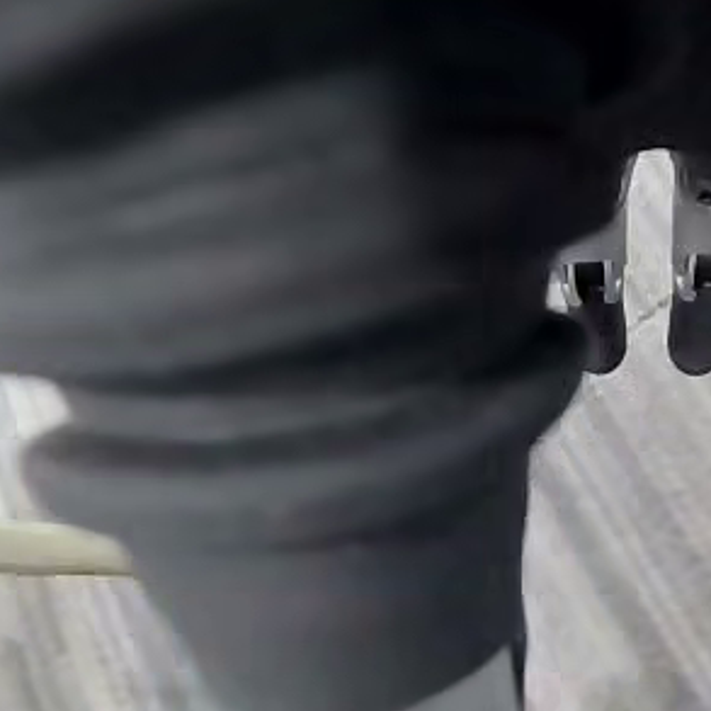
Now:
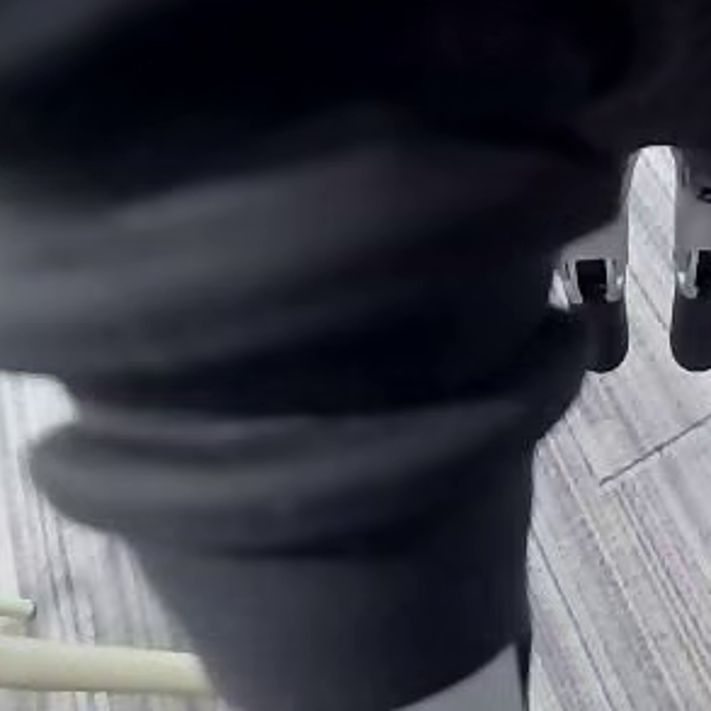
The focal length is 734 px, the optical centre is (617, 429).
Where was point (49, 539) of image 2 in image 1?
hidden
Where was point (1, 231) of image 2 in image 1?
on the gripper
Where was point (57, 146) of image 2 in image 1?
on the gripper
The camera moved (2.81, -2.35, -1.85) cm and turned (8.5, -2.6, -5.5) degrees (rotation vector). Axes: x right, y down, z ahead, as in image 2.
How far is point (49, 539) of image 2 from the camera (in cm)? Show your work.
Match in image 1: hidden, so can't triangulate
Depth ≈ 80.0 cm
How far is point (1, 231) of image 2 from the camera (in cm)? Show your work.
Match in image 1: it moves with the camera, so can't triangulate
Depth ≈ 4.5 cm
